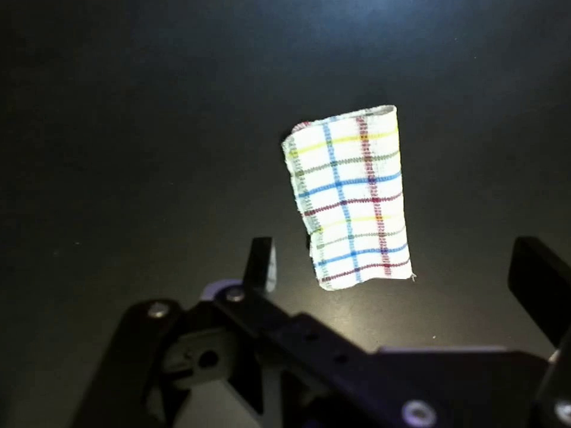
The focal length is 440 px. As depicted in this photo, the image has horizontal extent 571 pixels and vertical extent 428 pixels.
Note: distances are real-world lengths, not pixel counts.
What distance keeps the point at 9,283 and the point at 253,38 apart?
1.342 ft

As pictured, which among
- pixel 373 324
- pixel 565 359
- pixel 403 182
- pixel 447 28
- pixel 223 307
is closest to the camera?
pixel 565 359

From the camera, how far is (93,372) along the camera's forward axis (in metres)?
0.627

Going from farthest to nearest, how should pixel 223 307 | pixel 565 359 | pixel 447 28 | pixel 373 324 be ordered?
1. pixel 373 324
2. pixel 447 28
3. pixel 223 307
4. pixel 565 359

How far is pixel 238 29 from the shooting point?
18.01 inches

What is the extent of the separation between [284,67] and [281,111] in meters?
0.048

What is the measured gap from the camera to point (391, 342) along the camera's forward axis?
2.286ft

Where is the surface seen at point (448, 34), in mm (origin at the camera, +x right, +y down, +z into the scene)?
(187, -207, 490)

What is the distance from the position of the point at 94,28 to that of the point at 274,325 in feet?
1.442

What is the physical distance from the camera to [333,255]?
596 mm

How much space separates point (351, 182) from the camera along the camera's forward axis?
21.68 inches

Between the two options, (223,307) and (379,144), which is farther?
(379,144)

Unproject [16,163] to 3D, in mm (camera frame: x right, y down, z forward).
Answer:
(-286, -54, 486)

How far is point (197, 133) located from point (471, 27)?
33.8 cm

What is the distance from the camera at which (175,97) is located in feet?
1.571

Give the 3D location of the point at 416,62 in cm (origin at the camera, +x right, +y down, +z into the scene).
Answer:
(15.3, -17.6, 49.9)

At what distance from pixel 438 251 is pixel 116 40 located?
490mm

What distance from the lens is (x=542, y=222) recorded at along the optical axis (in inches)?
25.02

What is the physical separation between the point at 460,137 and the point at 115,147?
41.6 cm

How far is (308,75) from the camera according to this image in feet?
1.603

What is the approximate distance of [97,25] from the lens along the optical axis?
43.9 centimetres

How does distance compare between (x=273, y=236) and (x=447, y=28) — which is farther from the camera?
(x=273, y=236)

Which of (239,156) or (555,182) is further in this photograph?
(555,182)
